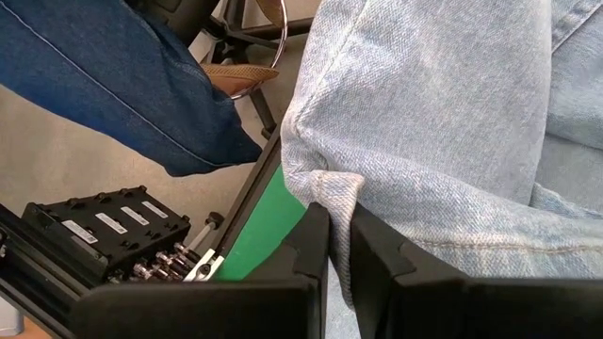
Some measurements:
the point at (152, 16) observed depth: 50.6 centimeters
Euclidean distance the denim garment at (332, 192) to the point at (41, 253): 39.3 centimeters
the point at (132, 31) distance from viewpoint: 45.6 centimeters
